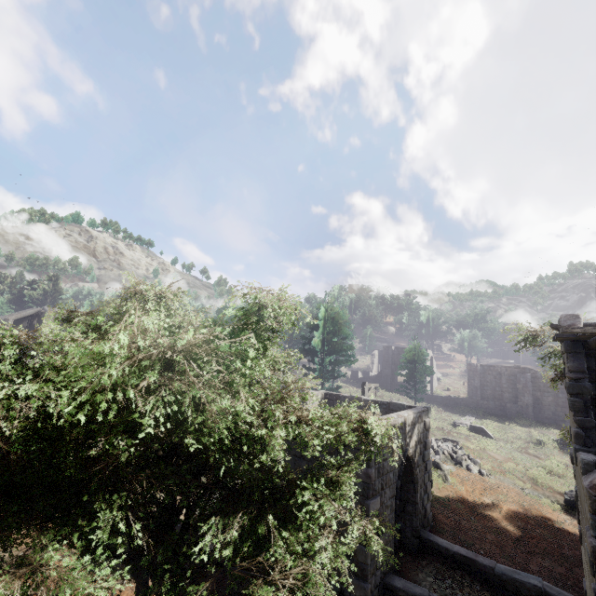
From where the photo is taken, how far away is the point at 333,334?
27.3 metres

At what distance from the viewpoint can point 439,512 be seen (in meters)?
13.7

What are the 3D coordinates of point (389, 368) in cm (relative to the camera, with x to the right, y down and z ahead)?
(1303, 999, 4234)

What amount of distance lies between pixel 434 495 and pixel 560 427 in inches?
1038

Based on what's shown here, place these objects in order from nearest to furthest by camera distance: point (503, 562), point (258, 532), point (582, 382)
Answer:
point (258, 532) → point (582, 382) → point (503, 562)

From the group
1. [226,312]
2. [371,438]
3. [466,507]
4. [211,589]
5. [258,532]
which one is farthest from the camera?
[466,507]

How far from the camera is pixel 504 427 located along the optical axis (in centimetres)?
3059

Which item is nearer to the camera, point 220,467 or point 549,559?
point 220,467

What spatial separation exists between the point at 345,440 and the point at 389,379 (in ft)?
131

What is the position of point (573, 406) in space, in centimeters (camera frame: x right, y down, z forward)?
(811, 320, 878)

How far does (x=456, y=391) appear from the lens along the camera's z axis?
149 ft

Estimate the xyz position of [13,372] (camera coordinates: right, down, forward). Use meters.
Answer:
(-4.10, 1.08, 4.30)

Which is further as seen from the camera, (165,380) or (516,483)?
(516,483)

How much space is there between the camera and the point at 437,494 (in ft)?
50.8

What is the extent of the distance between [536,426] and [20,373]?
4155cm

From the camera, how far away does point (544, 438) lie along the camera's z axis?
1057 inches

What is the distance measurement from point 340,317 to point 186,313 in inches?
809

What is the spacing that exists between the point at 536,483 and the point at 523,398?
18161mm

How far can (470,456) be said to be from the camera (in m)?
21.8

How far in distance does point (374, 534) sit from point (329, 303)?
23381mm

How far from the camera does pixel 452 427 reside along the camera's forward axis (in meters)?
28.0

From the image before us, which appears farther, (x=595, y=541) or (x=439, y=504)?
(x=439, y=504)

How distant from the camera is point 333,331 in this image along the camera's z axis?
27328mm
